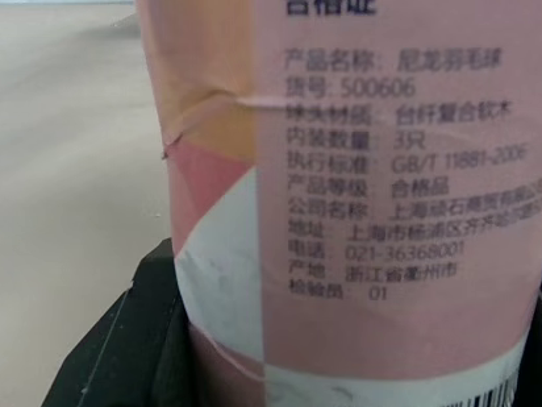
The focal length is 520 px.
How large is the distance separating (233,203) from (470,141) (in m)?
0.026

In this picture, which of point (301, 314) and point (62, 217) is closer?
point (301, 314)

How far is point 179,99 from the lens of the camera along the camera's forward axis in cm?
5.9

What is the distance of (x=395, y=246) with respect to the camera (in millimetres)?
54

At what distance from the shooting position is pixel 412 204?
0.053 m

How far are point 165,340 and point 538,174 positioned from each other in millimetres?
47

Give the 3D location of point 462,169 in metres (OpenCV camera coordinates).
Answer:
(0.020, -0.004, 0.053)

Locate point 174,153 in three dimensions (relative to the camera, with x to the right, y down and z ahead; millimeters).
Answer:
(-11, -6, 62)

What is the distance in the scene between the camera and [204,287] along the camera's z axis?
0.062 meters

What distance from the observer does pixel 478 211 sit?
54mm

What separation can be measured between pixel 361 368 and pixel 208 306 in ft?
0.062

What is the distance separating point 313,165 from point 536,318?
0.037 metres

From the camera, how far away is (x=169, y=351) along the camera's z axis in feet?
0.205

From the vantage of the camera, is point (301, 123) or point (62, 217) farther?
point (62, 217)

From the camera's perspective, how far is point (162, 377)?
0.197ft

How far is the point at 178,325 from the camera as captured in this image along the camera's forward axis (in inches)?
2.61

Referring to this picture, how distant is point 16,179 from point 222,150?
0.172m

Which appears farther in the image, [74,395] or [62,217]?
[62,217]

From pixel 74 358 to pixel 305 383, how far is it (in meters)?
0.028

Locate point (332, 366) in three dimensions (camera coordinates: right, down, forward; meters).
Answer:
(0.007, 0.018, 0.057)

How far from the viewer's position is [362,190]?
0.053 metres
